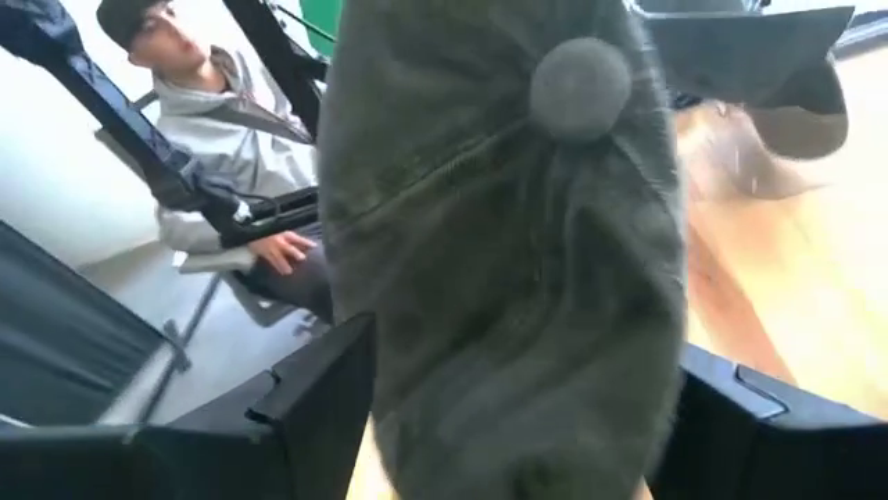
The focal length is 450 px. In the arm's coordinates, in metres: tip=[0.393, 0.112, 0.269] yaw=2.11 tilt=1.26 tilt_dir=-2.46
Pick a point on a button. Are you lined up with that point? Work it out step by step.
Button: pixel (580, 85)
Where the gripper would land, going straight down: (495, 325)
Error right in the picture ≈ 0.035 m
Error up in the picture ≈ 0.018 m
Picture right, in the arm's axes = (cos(yaw), sin(yaw)) = (cos(2.11), sin(2.11)) = (-0.513, 0.858)
Picture up, in the arm's axes = (-sin(yaw), cos(yaw)) = (-0.858, -0.513)
Move = error right × picture right + error up × picture up = 0.035 × (-0.513, 0.858) + 0.018 × (-0.858, -0.513) = (-0.033, 0.021) m
Target = tip + move = (0.393, 0.112) + (-0.033, 0.021) = (0.360, 0.133) m
Distance to move = √((-0.033)² + 0.021²) = 0.039 m
Lined up (within 0.02 m)? 0.039 ≥ 0.02, so no
